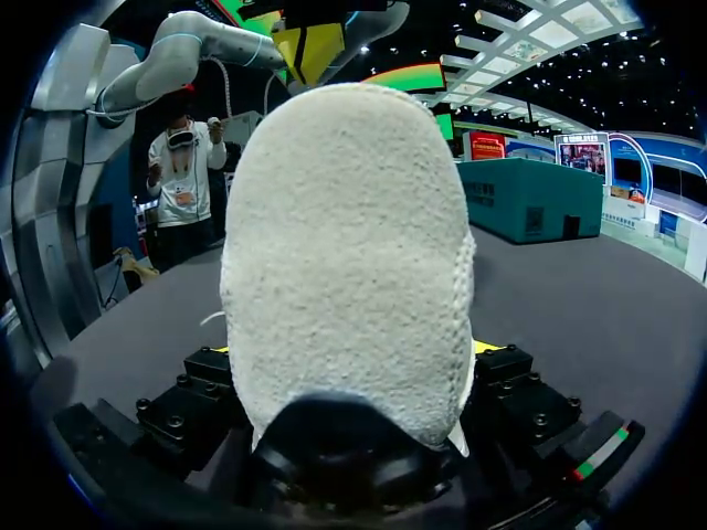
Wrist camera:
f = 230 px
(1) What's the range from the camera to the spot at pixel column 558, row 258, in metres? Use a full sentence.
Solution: From where the picture was taken, the spot at pixel column 558, row 258 is about 0.244 metres away.
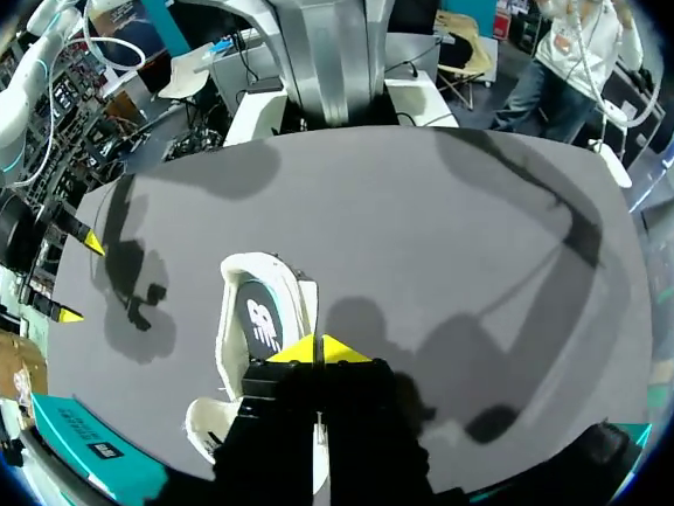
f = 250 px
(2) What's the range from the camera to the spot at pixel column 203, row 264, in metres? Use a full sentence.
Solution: From where the picture was taken, the spot at pixel column 203, row 264 is about 0.339 metres away.
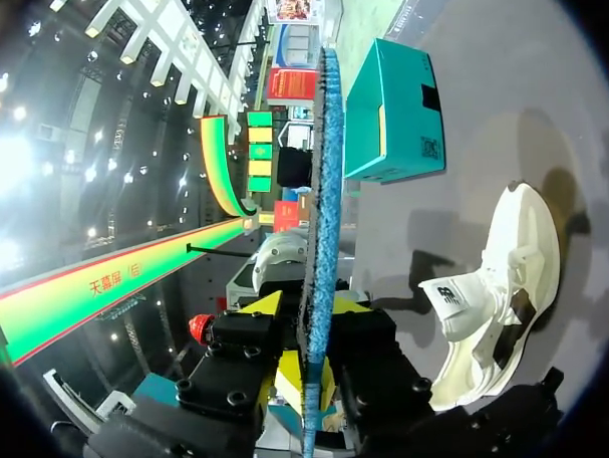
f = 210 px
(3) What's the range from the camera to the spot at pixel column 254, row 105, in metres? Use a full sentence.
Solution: From where the picture was taken, the spot at pixel column 254, row 105 is about 7.232 metres away.
